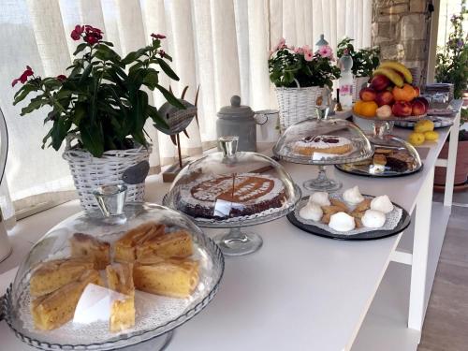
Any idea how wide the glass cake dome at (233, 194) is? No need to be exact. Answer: 1 ft
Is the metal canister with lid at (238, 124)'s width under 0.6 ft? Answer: Yes
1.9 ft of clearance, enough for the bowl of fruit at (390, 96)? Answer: Yes
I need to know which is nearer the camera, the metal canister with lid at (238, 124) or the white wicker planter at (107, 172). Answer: The white wicker planter
